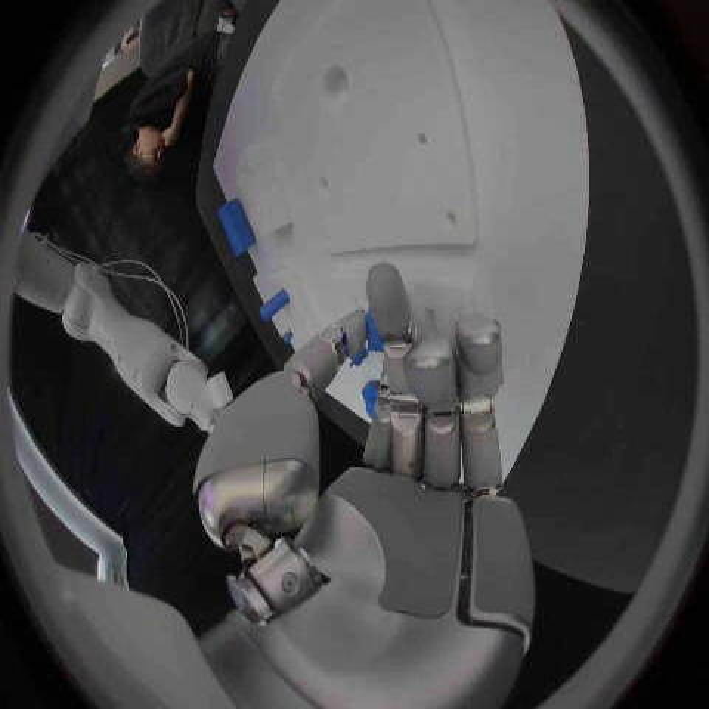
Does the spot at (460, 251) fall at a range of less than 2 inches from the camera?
no
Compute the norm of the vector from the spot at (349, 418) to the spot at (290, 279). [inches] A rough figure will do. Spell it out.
ten inches
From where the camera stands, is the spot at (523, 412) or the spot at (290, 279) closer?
the spot at (523, 412)
